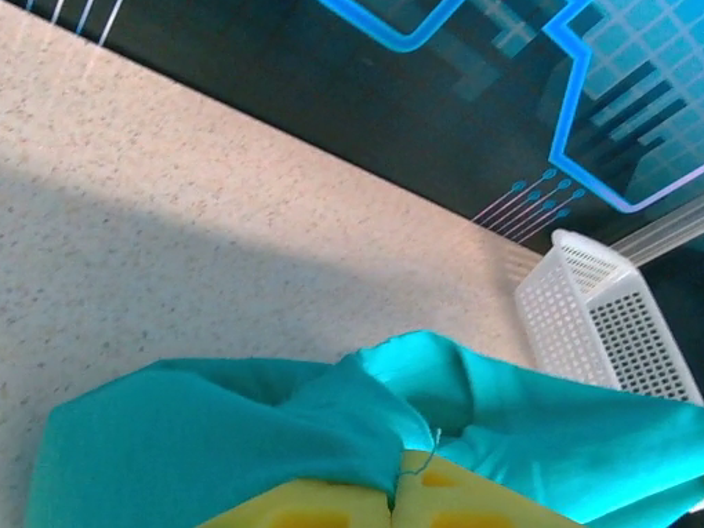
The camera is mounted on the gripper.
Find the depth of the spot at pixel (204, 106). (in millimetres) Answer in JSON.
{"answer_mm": 531}
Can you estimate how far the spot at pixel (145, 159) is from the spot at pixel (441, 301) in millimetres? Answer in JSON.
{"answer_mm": 343}
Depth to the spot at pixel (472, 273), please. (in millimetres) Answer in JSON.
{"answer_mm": 692}
